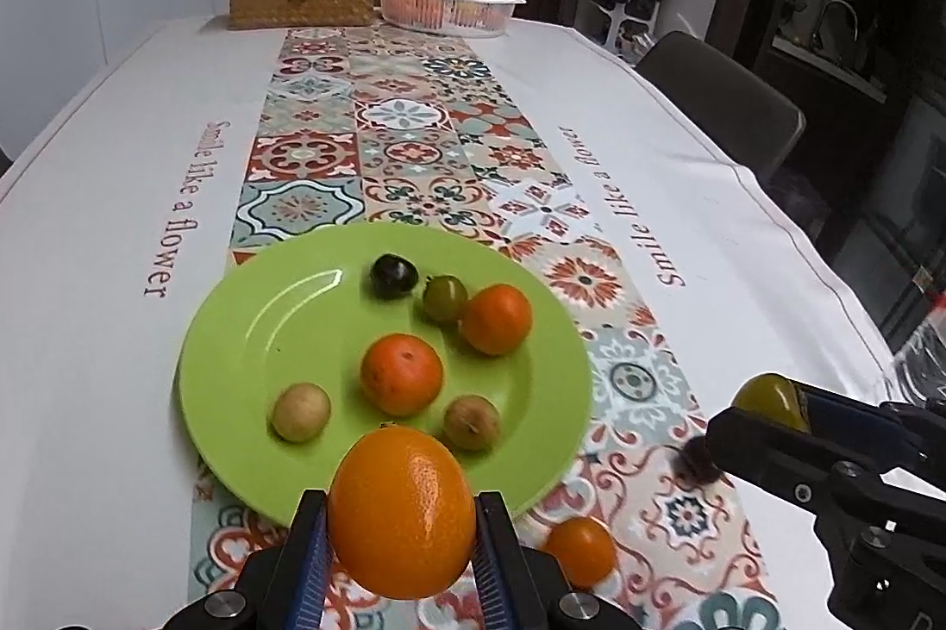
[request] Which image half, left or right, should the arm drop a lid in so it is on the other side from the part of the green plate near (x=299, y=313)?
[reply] right
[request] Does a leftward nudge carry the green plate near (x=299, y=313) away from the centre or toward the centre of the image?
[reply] away from the centre
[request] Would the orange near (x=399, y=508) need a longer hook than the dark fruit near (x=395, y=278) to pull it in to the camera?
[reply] no
